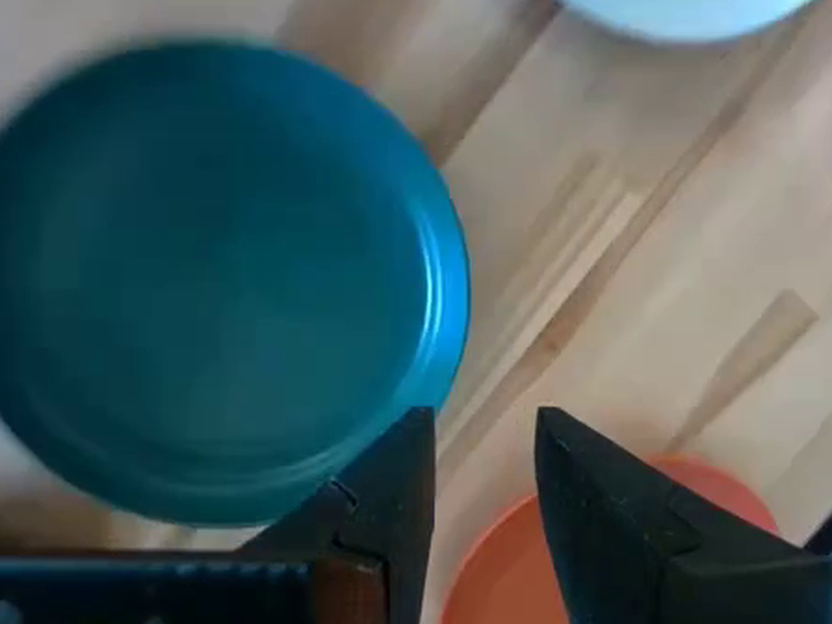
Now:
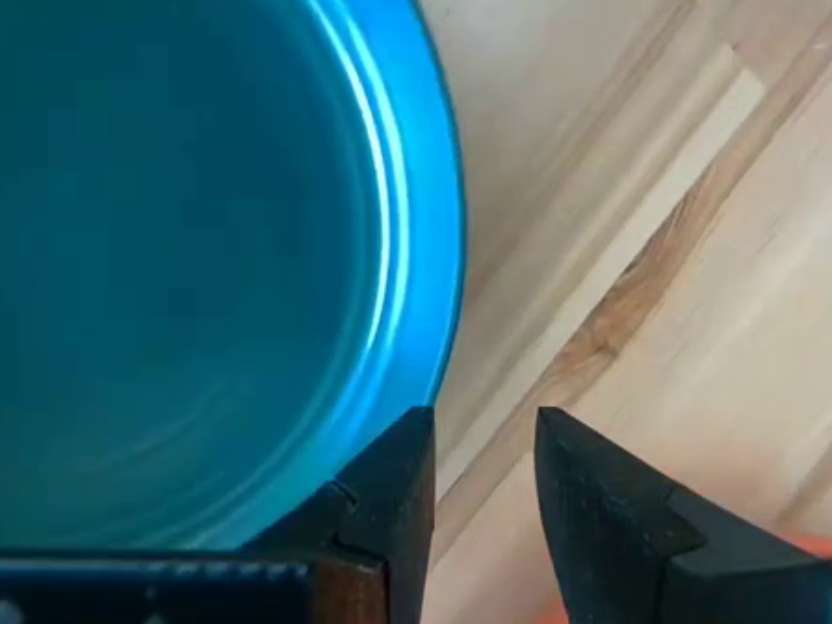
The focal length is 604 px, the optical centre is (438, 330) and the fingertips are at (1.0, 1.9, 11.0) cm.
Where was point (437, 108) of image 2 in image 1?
[452, 225]
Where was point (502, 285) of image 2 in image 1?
[491, 314]
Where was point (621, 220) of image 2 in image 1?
[558, 277]
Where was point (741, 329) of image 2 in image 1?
[636, 337]
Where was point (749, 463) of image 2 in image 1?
[646, 415]
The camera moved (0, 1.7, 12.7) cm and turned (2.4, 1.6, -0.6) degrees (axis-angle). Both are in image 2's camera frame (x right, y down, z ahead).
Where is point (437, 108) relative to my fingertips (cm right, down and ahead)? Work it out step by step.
Match in image 1: (452, 225)
Lens distortion: small
Without the rotation = (452, 225) rotated by (-2.4, -1.6, 0.6) degrees = (436, 251)
Shift in y = 251 − 108 = 143 px
Pixels from centre = 251 − 330 = -79 px
Depth = (focal length × move down − pixels from centre × move ahead) / shift = (604 × 1.7 − (-79) × 12.7) / 143 = (1026.8 − (-1003.3)) / 143 = 2030.1 / 143 = 14.2 cm
Right of the camera = (x − centre x) × depth / focal length = (437 − 438) × 14.2 / 604 = 0.0 cm
Down from the camera = (y − centre y) × depth / focal length = (108 − 330) × 14.2 / 604 = -5.2 cm
Offset = (right, down, depth) − fingertips = (0.0, -5.2, 14.2) − (1.0, 1.9, 11.0) = (-1.0, -7.1, 3.2) cm
Between the fingers? no
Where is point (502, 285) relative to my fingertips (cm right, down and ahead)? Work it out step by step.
Match in image 1: (491, 314)
Lens distortion: small
Without the rotation = (491, 314) rotated by (-2.4, -1.6, 0.6) degrees = (474, 340)
Shift in y = 340 − 285 = 55 px
Pixels from centre = 340 − 330 = 10 px
Depth = (focal length × move down − pixels from centre × move ahead) / shift = (604 × 1.7 − 10 × 12.7) / 55 = (1026.8 − 127) / 55 = 899.8 / 55 = 16.4 cm
Right of the camera = (x − centre x) × depth / focal length = (502 − 438) × 16.4 / 604 = 1.7 cm
Down from the camera = (y − centre y) × depth / focal length = (285 − 330) × 16.4 / 604 = -1.2 cm
Offset = (right, down, depth) − fingertips = (1.7, -1.2, 16.4) − (1.0, 1.9, 11.0) = (0.7, -3.1, 5.4) cm
Between the fingers? no
